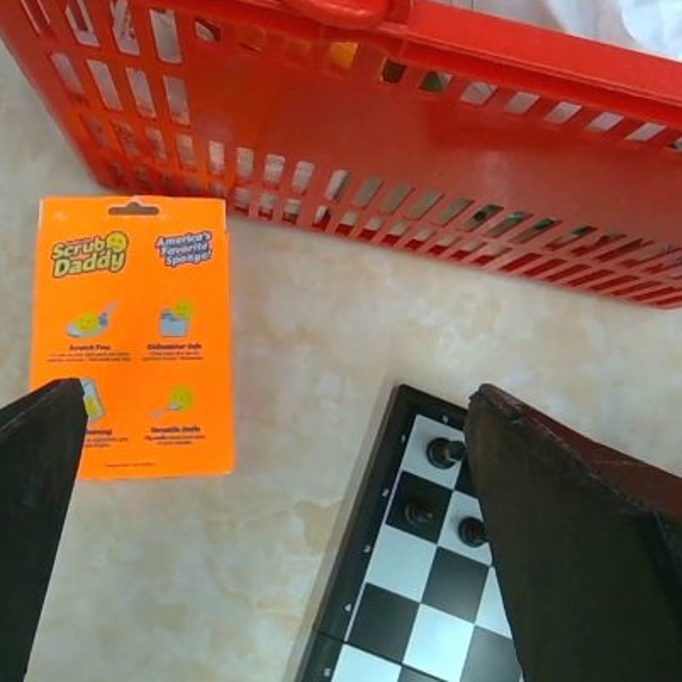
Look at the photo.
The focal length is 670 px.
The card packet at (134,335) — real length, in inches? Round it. 6
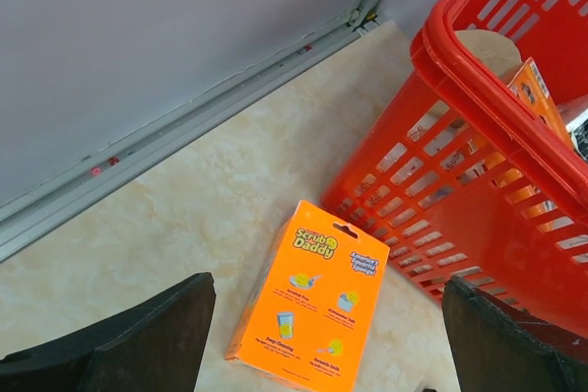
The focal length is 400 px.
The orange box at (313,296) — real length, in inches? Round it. 6
